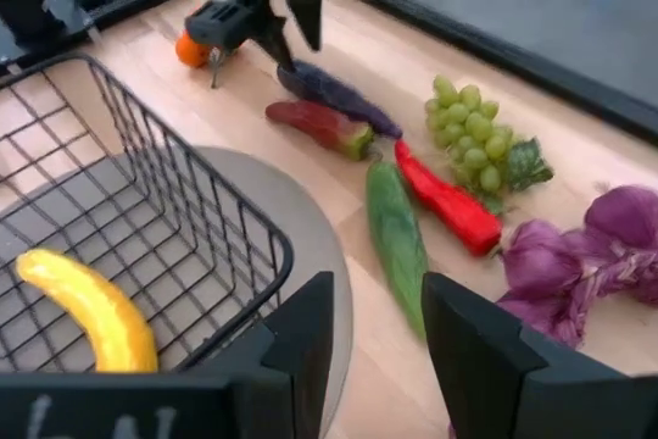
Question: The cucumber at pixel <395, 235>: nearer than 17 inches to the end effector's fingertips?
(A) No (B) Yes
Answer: (B)

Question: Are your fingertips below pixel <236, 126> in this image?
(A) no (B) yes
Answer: (B)

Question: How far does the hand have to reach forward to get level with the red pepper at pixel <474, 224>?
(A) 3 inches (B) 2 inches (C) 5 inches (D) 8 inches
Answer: (D)

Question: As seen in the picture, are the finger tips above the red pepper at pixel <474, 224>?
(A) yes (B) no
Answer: (B)

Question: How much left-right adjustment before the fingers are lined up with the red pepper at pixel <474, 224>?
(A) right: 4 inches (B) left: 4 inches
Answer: (A)

